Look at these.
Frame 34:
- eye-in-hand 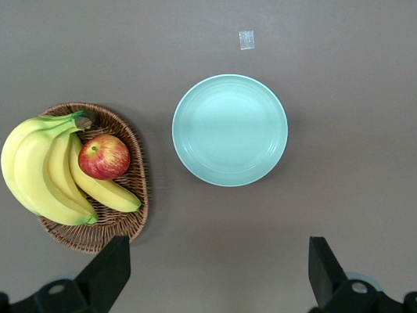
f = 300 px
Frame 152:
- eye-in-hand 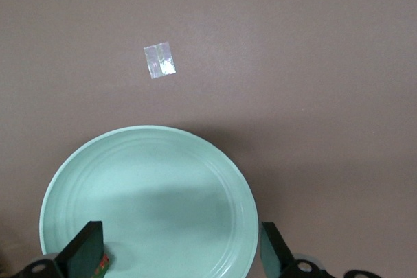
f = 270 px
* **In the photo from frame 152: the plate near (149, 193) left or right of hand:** left
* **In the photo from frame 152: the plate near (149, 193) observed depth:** 0.258 meters
